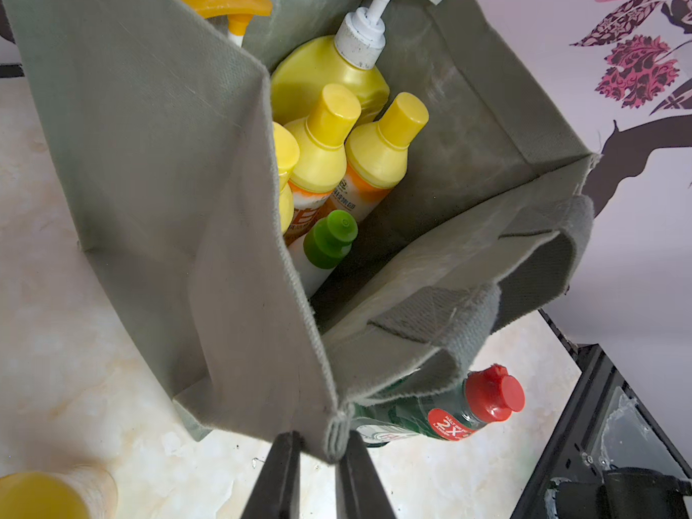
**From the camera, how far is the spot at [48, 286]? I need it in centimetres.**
Approximately 28.2 cm.

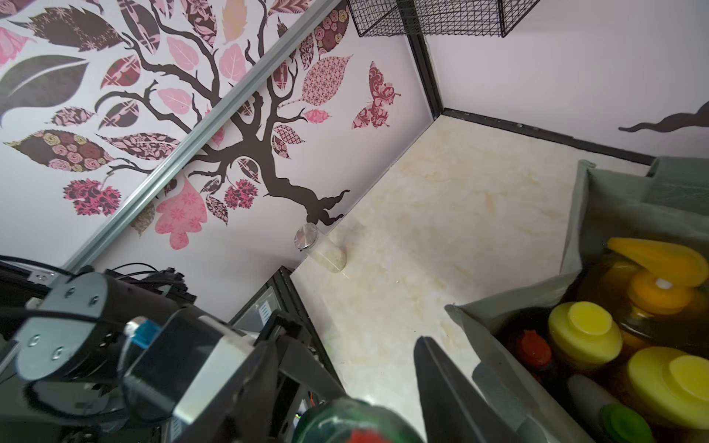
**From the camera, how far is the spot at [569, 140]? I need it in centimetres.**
Approximately 57.0 cm.

